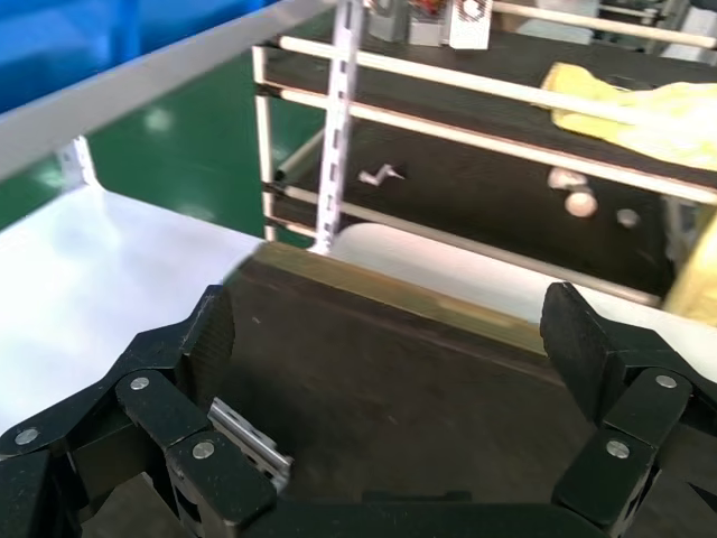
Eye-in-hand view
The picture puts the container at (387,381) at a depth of 17.4 inches.
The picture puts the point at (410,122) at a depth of 41.8 inches.
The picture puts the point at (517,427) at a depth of 16.8 inches.
